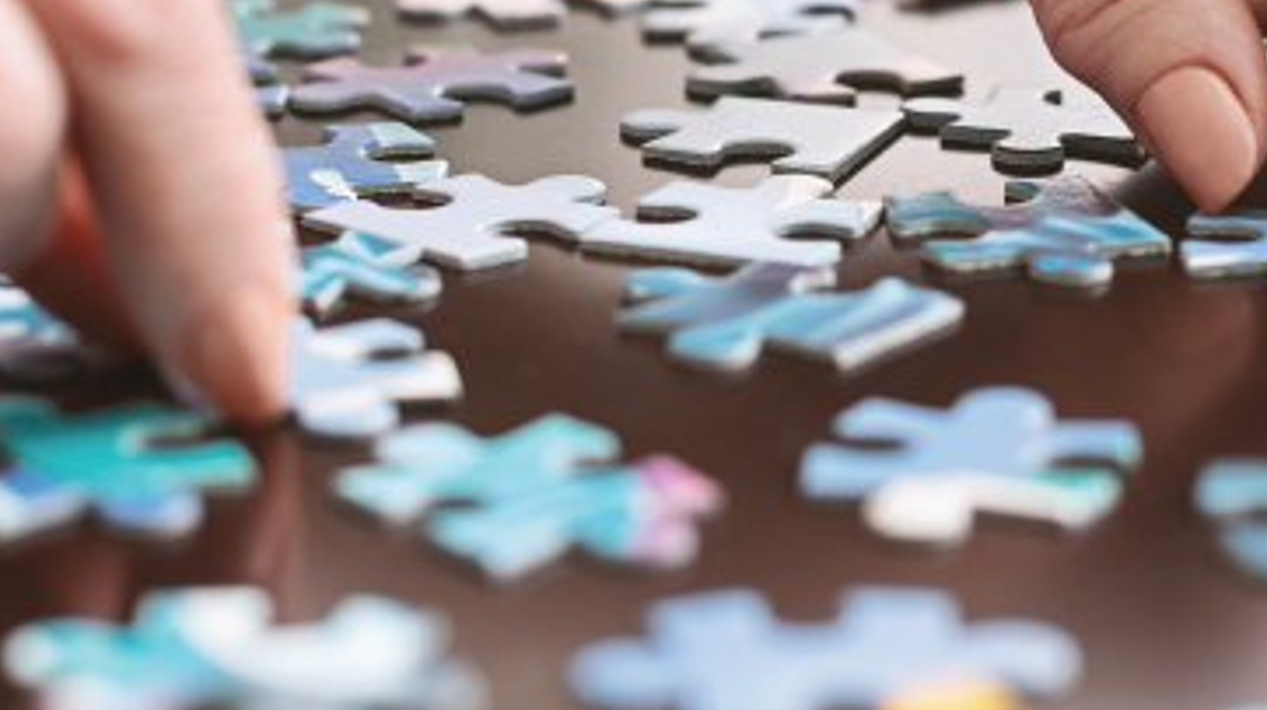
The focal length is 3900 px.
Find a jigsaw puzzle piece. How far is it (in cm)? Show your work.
Location: (824, 669)
Edge pixels: (568, 673), (1076, 662)
Size in the image = √((1076 − 568)² + (673 − 662)²) = 508 px
Actual size ≈ 3.1 cm
Depth = focal length × actual size / size in the image = 3900 × 3.1 / 508 = 23.8 cm
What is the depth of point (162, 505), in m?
0.26
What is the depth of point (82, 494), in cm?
26.1
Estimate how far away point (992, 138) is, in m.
0.35
